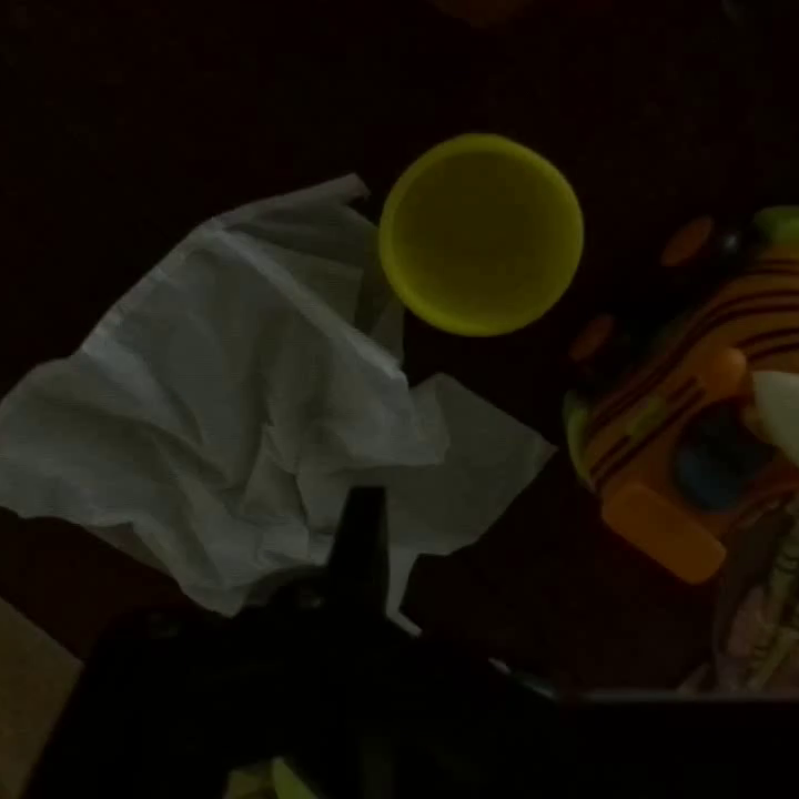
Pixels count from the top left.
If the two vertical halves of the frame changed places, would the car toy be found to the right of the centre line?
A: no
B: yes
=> A
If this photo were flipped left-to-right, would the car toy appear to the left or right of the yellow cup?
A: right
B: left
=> B
